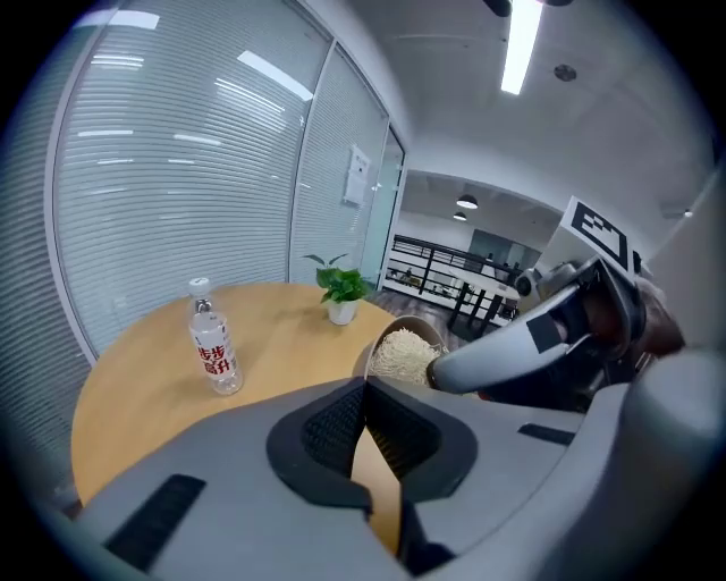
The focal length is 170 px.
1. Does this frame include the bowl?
yes
